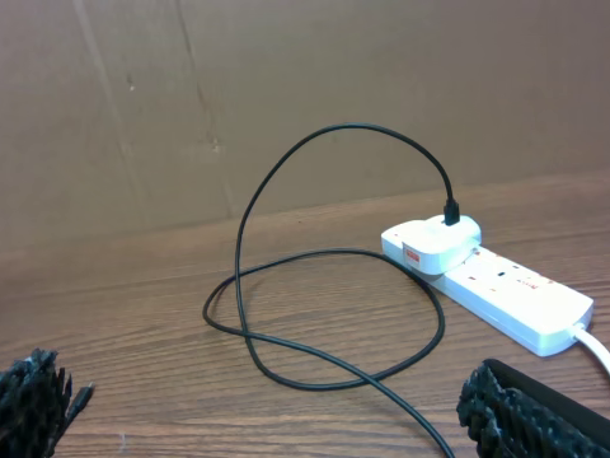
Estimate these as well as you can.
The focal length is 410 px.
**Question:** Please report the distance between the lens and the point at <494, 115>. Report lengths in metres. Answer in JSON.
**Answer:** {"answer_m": 0.569}

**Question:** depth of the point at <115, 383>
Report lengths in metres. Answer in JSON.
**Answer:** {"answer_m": 0.361}

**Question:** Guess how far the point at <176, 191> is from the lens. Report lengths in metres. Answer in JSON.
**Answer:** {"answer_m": 0.637}

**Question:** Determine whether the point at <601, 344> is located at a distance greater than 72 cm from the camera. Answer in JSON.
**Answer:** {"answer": false}

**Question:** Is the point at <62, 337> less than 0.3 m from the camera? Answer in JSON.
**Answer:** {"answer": false}

